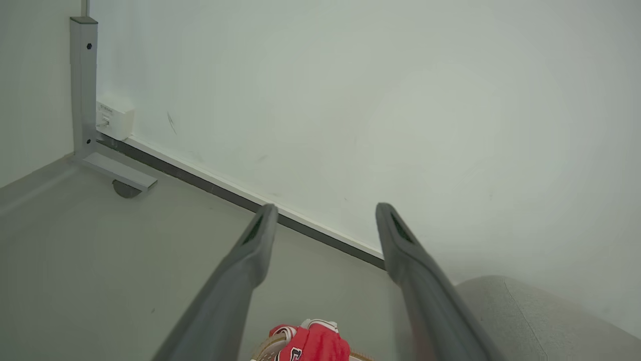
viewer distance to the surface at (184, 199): 72.2 centimeters
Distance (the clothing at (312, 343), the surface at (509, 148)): 66.9 centimeters
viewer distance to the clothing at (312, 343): 41.3 centimeters
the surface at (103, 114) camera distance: 62.5 centimeters
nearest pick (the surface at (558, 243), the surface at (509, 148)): the surface at (509, 148)
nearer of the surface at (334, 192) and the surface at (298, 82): the surface at (298, 82)
